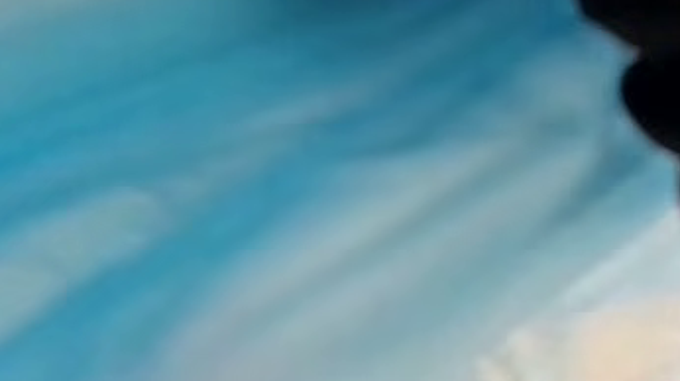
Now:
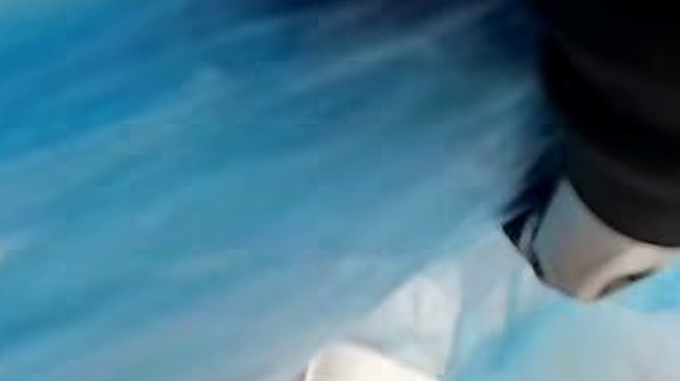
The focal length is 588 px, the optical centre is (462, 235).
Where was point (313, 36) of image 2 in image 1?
moved
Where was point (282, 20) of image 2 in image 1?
moved
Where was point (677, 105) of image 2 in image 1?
on the gripper
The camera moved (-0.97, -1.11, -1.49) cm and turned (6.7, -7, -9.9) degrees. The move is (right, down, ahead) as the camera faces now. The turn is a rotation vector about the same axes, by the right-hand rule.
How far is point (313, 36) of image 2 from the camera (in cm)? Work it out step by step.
Match in image 1: it moved, so can't triangulate
Depth by eye ≈ 6.5 cm
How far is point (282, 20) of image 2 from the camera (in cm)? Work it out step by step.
Match in image 1: it moved, so can't triangulate
Depth by eye ≈ 6.4 cm
